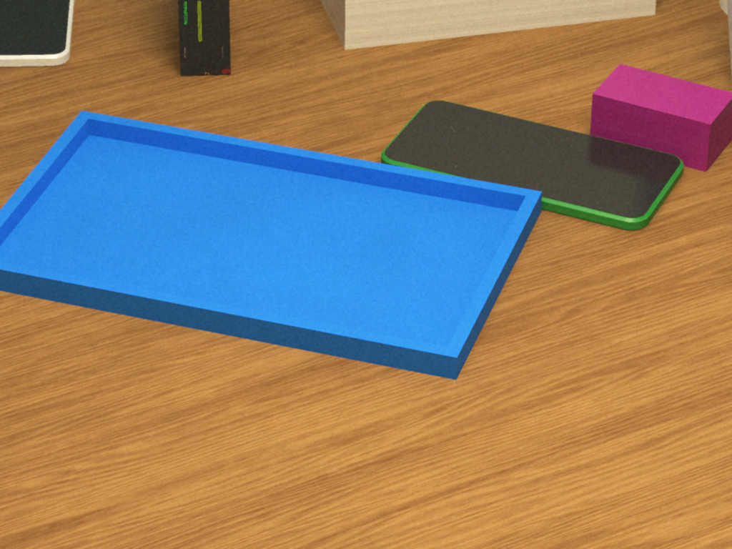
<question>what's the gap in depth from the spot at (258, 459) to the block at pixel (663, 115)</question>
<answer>22 centimeters</answer>
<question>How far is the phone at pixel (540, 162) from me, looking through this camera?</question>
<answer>154 centimeters</answer>
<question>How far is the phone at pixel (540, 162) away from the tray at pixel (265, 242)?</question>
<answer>17 centimeters</answer>
